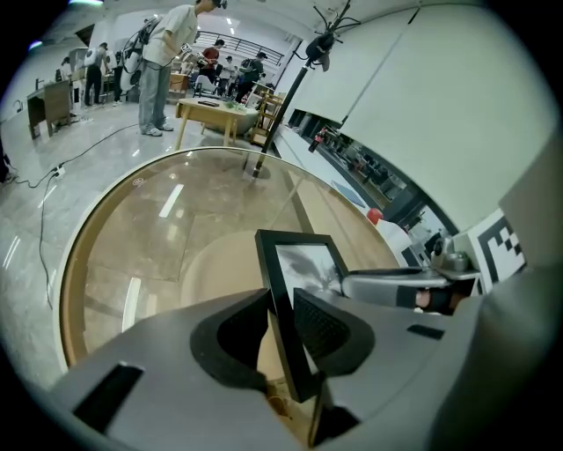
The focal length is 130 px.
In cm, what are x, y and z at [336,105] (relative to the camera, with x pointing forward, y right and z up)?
(101.7, 55.3, 121.1)

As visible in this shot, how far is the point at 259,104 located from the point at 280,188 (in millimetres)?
2646

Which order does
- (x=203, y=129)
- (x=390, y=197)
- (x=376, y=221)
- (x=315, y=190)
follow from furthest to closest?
(x=203, y=129)
(x=390, y=197)
(x=376, y=221)
(x=315, y=190)

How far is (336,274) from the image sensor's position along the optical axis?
148 millimetres

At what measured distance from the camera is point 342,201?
0.421 meters

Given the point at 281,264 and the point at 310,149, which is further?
the point at 310,149

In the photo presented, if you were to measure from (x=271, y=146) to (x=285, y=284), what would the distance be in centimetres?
240.9

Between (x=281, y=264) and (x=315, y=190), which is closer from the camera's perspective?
(x=281, y=264)

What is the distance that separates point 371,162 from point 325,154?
1.607 feet

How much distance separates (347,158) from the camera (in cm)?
121.6

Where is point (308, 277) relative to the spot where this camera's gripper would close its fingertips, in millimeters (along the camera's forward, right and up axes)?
(22, 20, -2)

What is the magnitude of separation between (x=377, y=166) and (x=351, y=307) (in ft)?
4.050

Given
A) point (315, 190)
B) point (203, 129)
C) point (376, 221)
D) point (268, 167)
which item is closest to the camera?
point (268, 167)

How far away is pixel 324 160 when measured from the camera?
1163mm

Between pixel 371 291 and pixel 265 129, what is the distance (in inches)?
108.93

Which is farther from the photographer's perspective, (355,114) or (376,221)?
(355,114)

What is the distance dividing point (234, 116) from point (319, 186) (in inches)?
31.43

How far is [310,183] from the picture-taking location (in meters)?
0.415

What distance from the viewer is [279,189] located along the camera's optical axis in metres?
0.395

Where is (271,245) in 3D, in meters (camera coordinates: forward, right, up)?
(0.133, -0.011, -0.021)

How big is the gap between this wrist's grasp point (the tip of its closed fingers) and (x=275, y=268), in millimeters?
22

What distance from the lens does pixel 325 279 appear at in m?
0.138

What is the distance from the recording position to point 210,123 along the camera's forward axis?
0.731m

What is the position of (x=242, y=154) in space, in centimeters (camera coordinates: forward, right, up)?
(30.6, -10.0, 17.8)

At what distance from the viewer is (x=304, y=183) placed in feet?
1.354

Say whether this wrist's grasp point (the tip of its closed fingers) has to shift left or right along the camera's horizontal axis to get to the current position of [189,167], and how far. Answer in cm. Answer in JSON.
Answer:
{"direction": "left", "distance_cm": 18.4}
